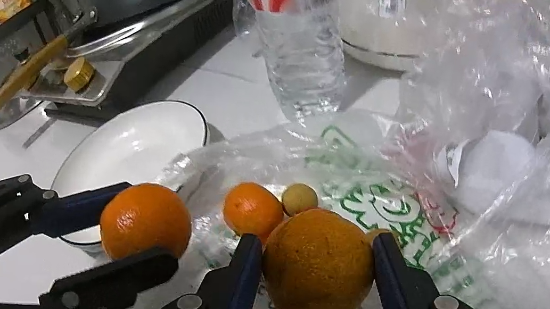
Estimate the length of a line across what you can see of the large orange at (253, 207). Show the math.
Real size ≈ 3.3 cm
Edge pixels: (235, 231), (267, 190)
Size in pixels = √((267 - 235)² + (231 - 190)²) = 52 px
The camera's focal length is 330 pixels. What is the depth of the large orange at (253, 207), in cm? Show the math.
Depth = focal length × real size / size in pixels = 330 × 3.3 / 52 = 20.9 cm
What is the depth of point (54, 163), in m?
0.33
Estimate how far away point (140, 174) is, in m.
0.28
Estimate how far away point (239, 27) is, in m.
0.39
